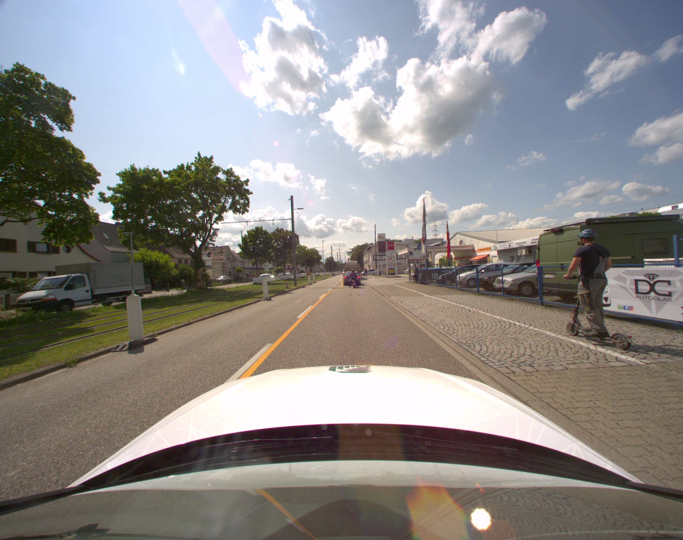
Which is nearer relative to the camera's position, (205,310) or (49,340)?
(49,340)

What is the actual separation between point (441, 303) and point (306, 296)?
28.8 feet

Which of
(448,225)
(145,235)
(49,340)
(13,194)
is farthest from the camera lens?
(448,225)

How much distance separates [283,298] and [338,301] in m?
4.83

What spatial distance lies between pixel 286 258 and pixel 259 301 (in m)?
49.1

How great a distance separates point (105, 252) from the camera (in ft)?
117

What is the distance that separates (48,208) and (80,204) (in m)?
1.19

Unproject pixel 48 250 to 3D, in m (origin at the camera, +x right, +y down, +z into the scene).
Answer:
(-28.99, -1.71, 24.87)

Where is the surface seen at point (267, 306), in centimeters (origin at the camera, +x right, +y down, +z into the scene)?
(-380, 178, 1223)

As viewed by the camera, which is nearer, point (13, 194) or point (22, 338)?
point (22, 338)

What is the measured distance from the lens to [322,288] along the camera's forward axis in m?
24.8

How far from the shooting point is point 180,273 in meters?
40.2

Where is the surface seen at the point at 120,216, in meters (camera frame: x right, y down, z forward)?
(-17.98, -4.05, 20.31)

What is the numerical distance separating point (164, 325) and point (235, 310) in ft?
11.5

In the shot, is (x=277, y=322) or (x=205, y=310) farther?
(x=205, y=310)

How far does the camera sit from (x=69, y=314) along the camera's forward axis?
12.2 metres

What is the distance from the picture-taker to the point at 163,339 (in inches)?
260

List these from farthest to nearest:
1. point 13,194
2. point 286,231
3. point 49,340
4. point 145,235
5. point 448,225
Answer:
point 286,231 → point 448,225 → point 145,235 → point 13,194 → point 49,340

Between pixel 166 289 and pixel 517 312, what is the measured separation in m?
42.4

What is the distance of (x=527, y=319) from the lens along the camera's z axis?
6.56 meters

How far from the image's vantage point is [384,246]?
43.7m

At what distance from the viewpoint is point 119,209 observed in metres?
19.9

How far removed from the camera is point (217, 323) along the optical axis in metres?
8.23
